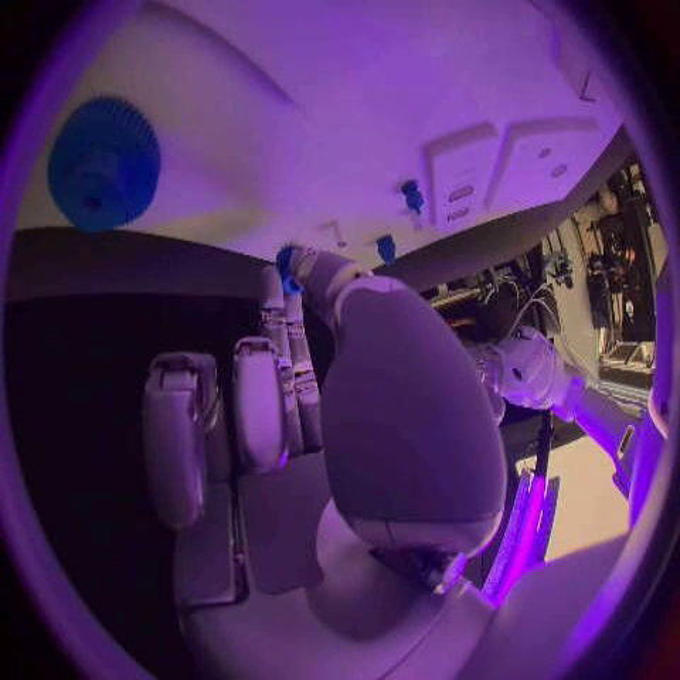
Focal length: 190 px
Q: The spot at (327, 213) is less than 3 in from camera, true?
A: nope
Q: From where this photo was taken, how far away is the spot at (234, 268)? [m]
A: around 0.183 m
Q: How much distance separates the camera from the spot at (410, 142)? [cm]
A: around 8.8 cm
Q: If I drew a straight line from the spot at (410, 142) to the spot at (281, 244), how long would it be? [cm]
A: around 12.9 cm
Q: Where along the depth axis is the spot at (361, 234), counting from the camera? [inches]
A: around 7.5 in
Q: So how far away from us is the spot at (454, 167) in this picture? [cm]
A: around 10.1 cm
